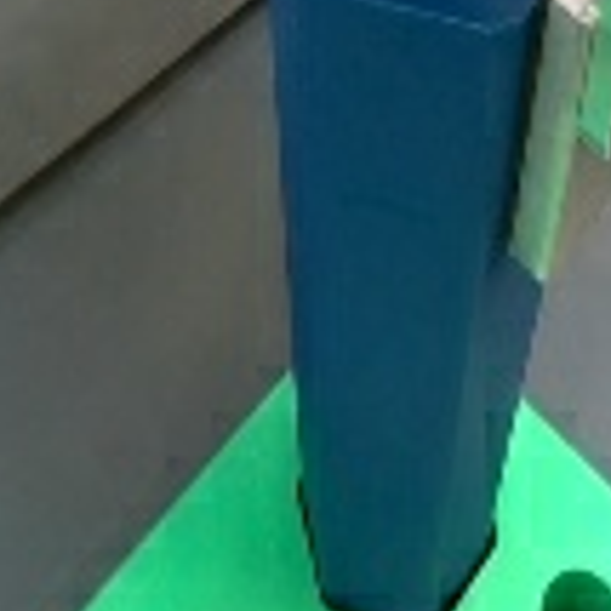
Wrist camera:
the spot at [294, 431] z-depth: 25.2 cm.
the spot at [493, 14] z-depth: 10.4 cm.
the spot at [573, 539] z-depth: 23.3 cm.
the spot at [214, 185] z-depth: 35.5 cm.
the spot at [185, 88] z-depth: 37.8 cm.
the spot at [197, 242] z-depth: 34.2 cm.
